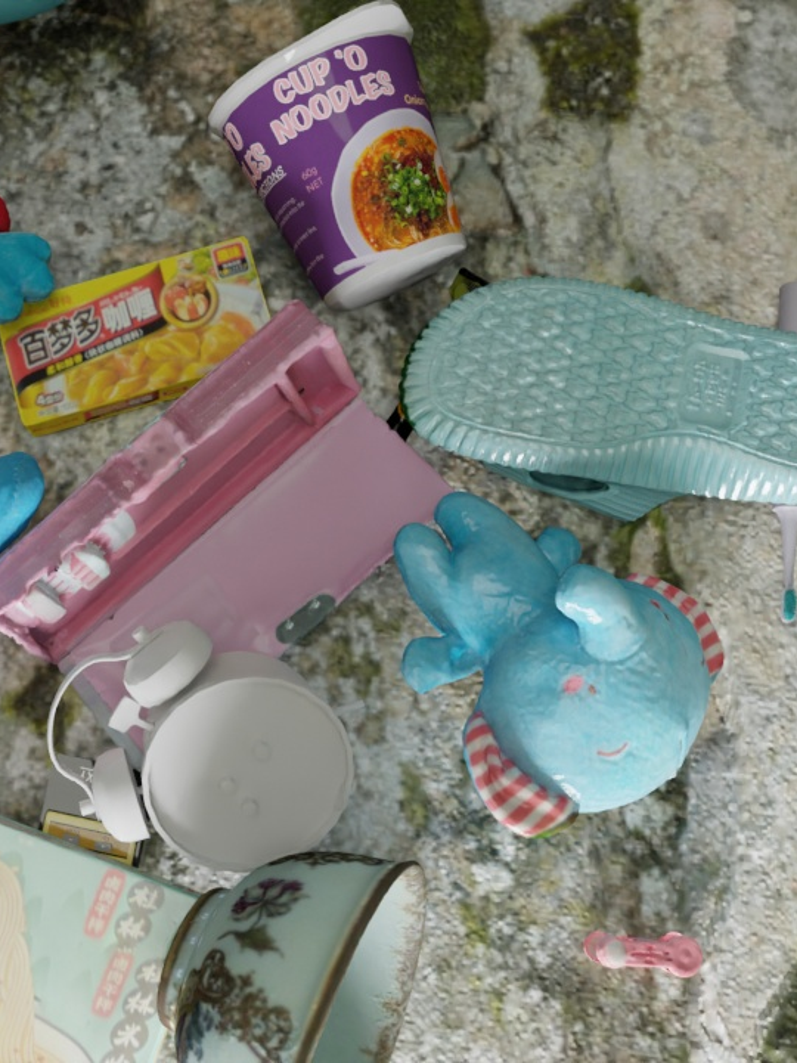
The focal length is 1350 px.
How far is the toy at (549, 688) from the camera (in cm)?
68.0
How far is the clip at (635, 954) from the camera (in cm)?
68.6
